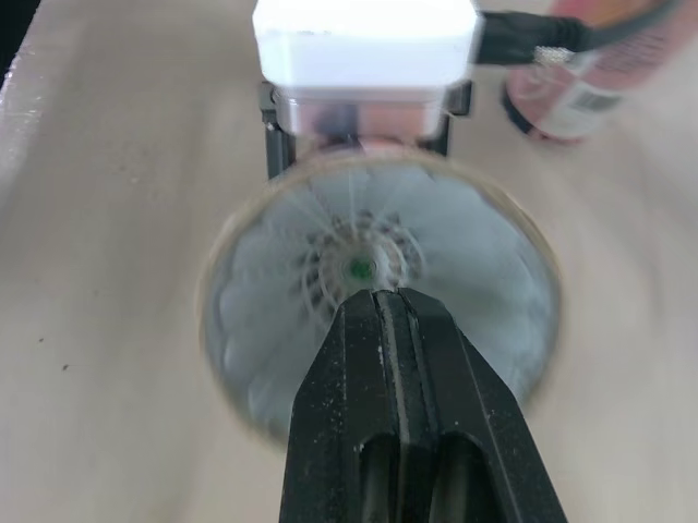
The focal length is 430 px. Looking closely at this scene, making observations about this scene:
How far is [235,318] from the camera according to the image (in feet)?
0.329

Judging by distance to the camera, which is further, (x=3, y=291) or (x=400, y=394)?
(x=3, y=291)

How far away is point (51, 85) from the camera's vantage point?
8.74 inches

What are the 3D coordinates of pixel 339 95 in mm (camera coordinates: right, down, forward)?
(-3, -40, 99)

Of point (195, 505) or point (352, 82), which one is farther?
point (195, 505)

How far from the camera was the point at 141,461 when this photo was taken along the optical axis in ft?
0.565

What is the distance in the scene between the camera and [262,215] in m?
0.099

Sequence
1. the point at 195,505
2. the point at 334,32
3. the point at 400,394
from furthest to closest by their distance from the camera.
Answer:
the point at 195,505 → the point at 334,32 → the point at 400,394

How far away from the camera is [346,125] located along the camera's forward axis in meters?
0.102

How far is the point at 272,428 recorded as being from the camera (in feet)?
0.306

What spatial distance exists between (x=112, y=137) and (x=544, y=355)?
8.81 inches

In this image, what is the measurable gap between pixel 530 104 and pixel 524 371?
213mm

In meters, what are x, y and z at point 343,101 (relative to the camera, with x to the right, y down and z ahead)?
(-0.002, -0.039, 0.101)

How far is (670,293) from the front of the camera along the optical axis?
0.233m

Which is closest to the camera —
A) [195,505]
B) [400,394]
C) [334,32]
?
[400,394]

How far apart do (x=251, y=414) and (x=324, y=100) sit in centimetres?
7.4

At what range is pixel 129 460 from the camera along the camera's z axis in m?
0.172

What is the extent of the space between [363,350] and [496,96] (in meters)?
0.238

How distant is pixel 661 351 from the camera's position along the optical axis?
0.221m

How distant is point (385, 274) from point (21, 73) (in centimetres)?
23.4

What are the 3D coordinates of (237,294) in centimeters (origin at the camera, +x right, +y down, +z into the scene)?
(-2.7, 0.7, 10.1)

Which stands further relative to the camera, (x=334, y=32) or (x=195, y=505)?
(x=195, y=505)
